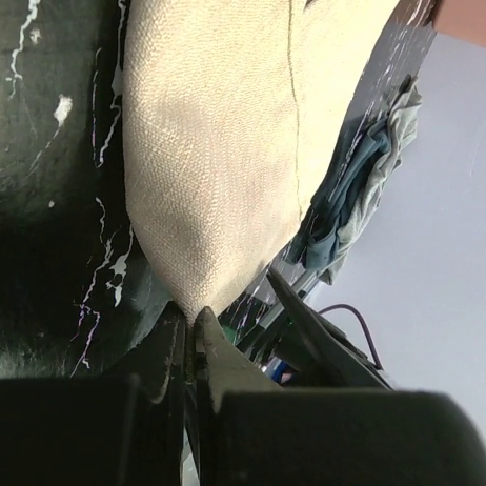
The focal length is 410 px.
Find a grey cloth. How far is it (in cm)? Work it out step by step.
Pixel: (403, 115)
Edge pixels: (337, 274), (417, 90)
Span in pixels = sqrt((417 - 337)**2 + (274 - 90)**2) = 201 px
Real span ~ 29.9 cm
Depth = focal length * real span / span in pixels = 410 * 29.9 / 201 = 61.0 cm
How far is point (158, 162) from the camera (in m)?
0.125
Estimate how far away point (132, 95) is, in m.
0.112
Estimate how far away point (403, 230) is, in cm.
77.2
